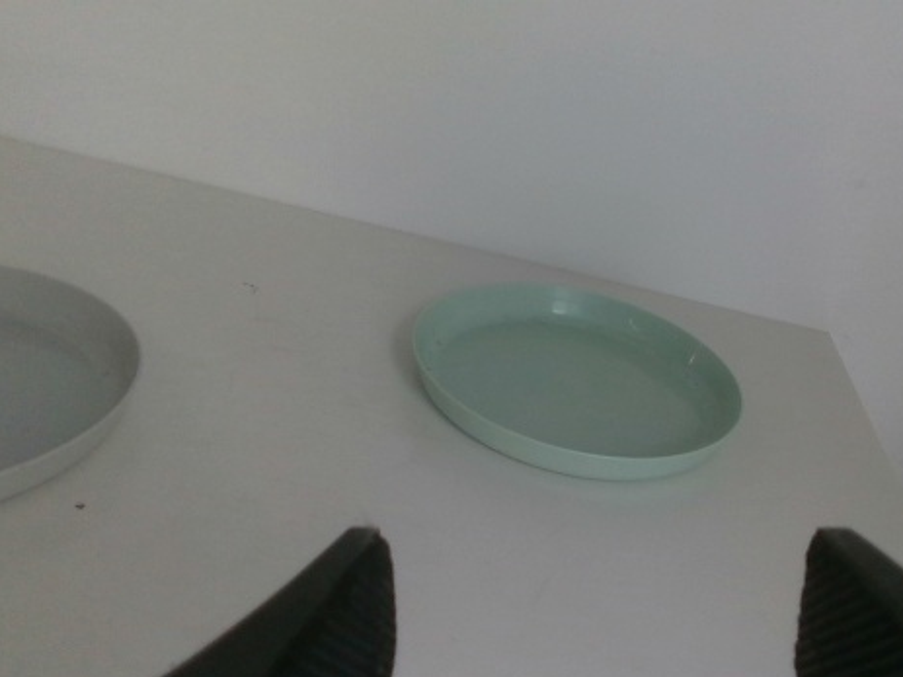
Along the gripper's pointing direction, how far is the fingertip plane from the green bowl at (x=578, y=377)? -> about 37.7 cm
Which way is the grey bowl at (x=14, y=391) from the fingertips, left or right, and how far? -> left by 24.4 cm
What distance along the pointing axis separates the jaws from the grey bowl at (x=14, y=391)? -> about 25.4 cm
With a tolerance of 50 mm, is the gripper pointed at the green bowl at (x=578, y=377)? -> no
